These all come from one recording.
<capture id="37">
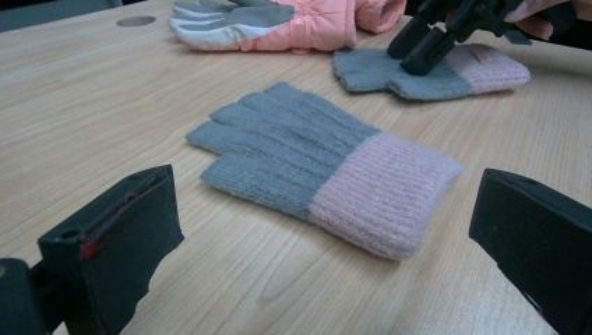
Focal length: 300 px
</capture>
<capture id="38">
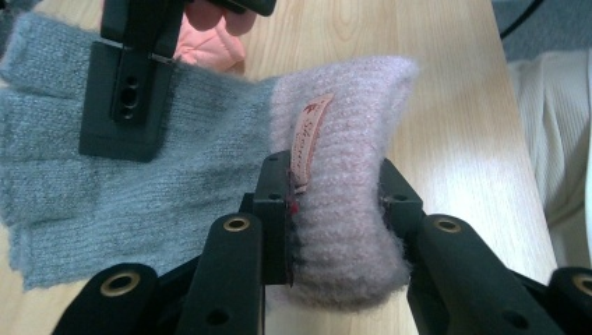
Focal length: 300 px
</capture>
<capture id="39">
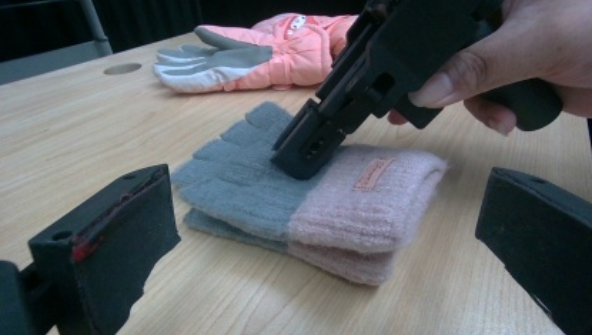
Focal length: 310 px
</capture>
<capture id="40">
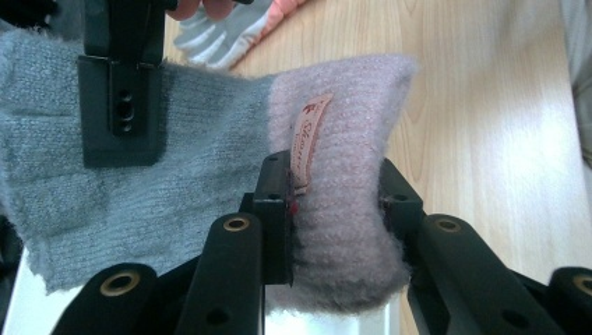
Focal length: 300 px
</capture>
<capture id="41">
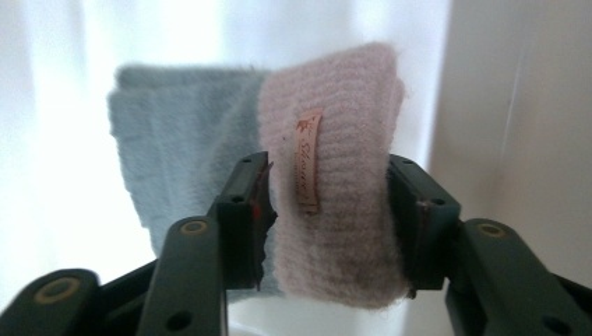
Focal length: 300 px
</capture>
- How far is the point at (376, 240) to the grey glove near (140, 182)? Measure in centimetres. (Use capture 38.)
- 10.1 cm
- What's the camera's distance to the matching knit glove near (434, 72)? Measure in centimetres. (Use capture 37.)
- 26.6 cm
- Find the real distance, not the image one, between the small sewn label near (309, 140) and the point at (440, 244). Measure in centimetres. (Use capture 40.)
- 5.1 cm
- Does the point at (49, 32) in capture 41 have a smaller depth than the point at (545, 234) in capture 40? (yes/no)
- yes
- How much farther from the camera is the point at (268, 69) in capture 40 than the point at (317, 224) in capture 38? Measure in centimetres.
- 29.8 cm
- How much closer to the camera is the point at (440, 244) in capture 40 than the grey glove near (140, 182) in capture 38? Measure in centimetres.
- 6.3 cm
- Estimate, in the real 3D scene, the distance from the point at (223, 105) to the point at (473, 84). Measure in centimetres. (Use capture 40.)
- 25.1 cm
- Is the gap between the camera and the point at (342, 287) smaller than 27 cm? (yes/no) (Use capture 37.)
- yes
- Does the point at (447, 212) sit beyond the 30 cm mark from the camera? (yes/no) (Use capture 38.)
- no
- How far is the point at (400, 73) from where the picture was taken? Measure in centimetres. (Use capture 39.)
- 12.5 cm
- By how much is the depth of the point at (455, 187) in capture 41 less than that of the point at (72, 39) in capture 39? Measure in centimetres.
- 131.0 cm
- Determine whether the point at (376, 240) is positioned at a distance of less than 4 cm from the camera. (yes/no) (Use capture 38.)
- no
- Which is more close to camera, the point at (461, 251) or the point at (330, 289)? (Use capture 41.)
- the point at (461, 251)
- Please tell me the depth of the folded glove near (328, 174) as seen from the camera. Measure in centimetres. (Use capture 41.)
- 8.7 cm
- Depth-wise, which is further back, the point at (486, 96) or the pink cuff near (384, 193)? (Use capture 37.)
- the point at (486, 96)
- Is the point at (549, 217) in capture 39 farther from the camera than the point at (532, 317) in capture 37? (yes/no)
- no
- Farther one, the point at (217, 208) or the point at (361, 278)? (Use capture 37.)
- the point at (217, 208)
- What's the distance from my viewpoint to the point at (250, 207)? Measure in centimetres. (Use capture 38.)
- 8.7 cm
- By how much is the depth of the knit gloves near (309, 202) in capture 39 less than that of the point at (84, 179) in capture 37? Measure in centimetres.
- 2.6 cm
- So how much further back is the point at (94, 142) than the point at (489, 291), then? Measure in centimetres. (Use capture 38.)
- 7.7 cm
